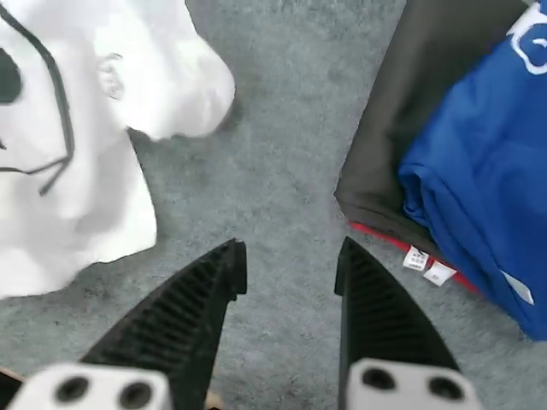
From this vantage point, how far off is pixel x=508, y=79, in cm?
Approximately 20.1 cm.
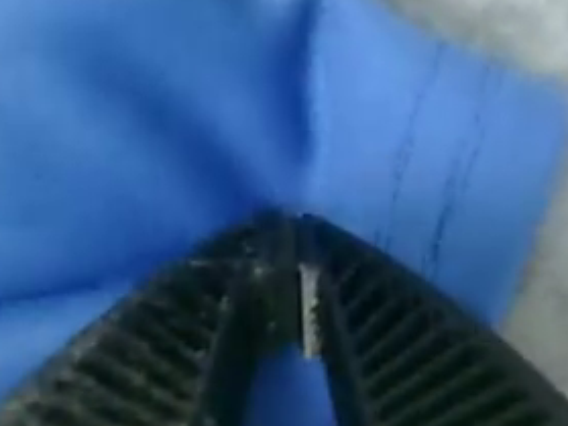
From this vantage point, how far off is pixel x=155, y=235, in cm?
Approximately 12.5 cm.
